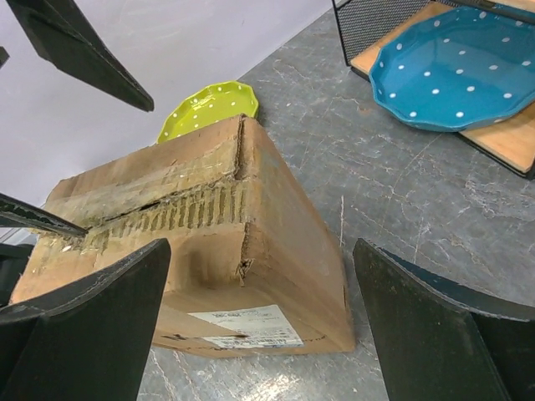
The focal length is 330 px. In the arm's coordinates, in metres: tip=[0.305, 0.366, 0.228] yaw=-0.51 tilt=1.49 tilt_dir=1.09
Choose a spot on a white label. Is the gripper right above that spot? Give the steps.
White label: pixel (266, 327)
Where the gripper would land: (270, 256)
Gap right in the picture ~ -0.035 m
Gap up in the picture ~ -0.011 m
Picture right, in the arm's axes = (cos(yaw), sin(yaw)) = (cos(-0.51), sin(-0.51)) = (0.873, -0.488)
Picture up, in the arm's axes = (-sin(yaw), cos(yaw)) = (0.488, 0.873)
Move = gap right * picture right + gap up * picture up = -0.035 * (0.873, -0.488) + (-0.011) * (0.488, 0.873) = (-0.036, 0.007) m
New position = tip + move = (0.305, 0.366) + (-0.036, 0.007) = (0.269, 0.373) m
Distance to move = sqrt((-0.036)**2 + 0.007**2) = 0.037 m
Lined up (within 0.02 m)? 0.037 >= 0.02, so no
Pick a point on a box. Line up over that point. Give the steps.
Box: pixel (255, 286)
Where the gripper would land: (270, 256)
Gap right in the picture ~ -0.008 m
Gap up in the picture ~ -0.014 m
Picture right, in the arm's axes = (cos(yaw), sin(yaw)) = (cos(-0.51), sin(-0.51)) = (0.873, -0.488)
Picture up, in the arm's axes = (-sin(yaw), cos(yaw)) = (0.488, 0.873)
Move = gap right * picture right + gap up * picture up = -0.008 * (0.873, -0.488) + (-0.014) * (0.488, 0.873) = (-0.014, -0.008) m
New position = tip + move = (0.305, 0.366) + (-0.014, -0.008) = (0.291, 0.358) m
Distance to move = sqrt((-0.014)**2 + (-0.008)**2) = 0.016 m
Already lined up (within 0.02 m)? 0.016 < 0.02, so yes
